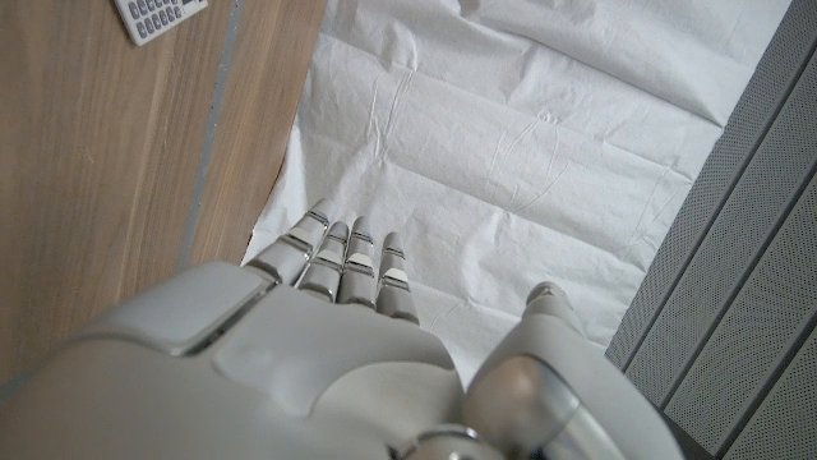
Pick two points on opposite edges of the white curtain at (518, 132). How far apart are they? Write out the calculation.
Actual size ≈ 85.3 cm
Edges: (322, 29), (675, 215)
Size in pixels = √((675 − 322)² + (215 − 29)²) = 399 px
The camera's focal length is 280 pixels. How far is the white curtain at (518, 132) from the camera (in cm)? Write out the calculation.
Distance from the camera = focal length × actual size ÷ size in pixels = 280 × 85.3 ÷ 399 = 59.9 cm
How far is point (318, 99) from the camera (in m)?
0.57
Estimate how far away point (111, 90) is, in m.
0.22
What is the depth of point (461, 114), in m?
0.58
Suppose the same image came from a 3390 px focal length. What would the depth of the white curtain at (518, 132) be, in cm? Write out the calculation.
Distance from the camera = focal length × actual size ÷ size in pixels = 3390 × 85.3 ÷ 399 = 724.7 cm
